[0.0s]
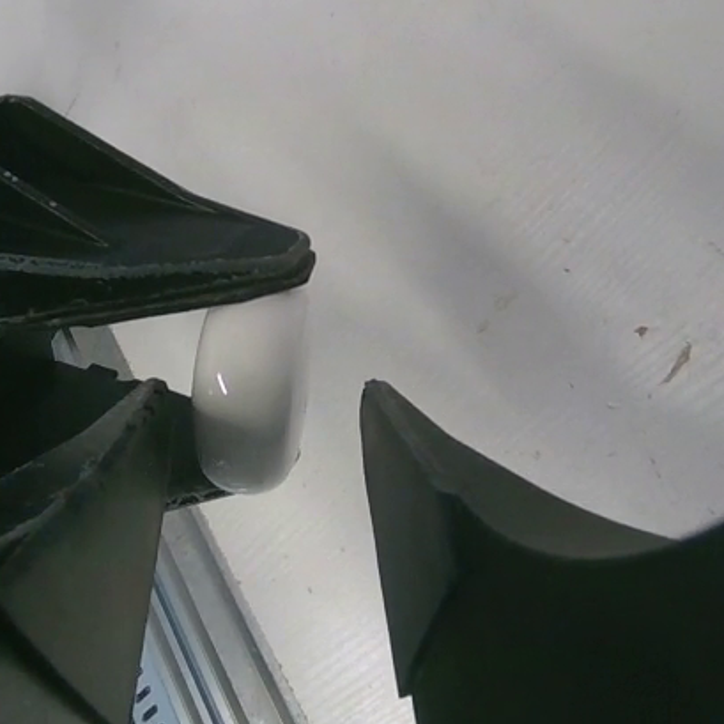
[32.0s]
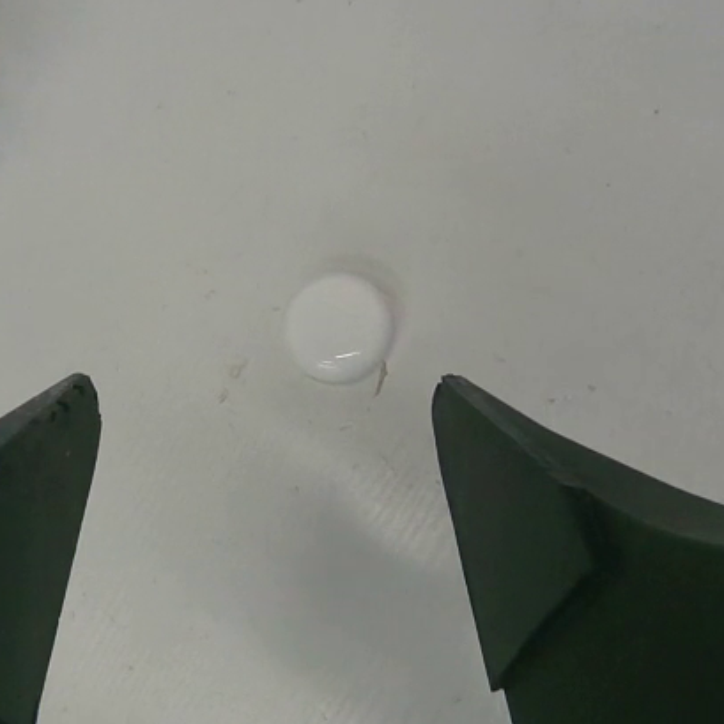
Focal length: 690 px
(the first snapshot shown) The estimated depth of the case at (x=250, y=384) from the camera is 0.132 m.
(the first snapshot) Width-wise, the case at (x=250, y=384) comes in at 0.023 m.
